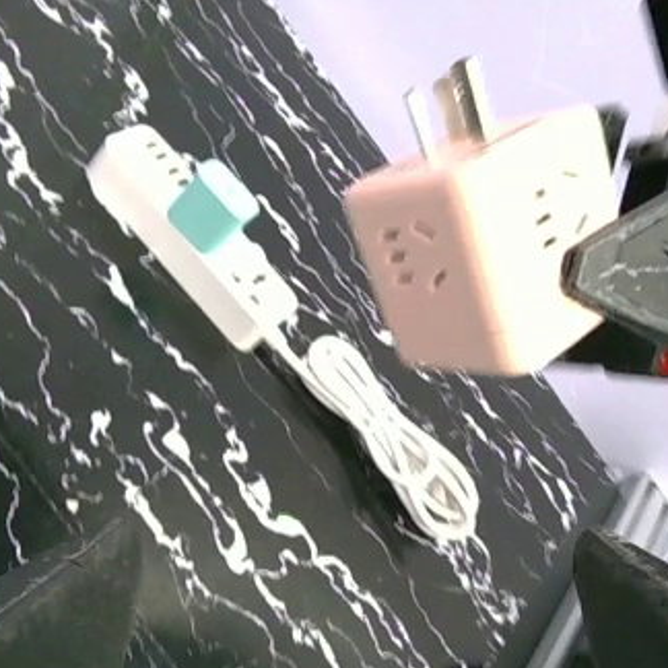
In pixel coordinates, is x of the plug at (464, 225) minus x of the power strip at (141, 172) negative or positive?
Positive
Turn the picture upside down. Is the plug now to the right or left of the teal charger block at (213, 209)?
Left
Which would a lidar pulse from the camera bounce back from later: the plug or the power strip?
The power strip
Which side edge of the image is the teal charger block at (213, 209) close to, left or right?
Left
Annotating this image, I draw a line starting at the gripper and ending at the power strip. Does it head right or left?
Left
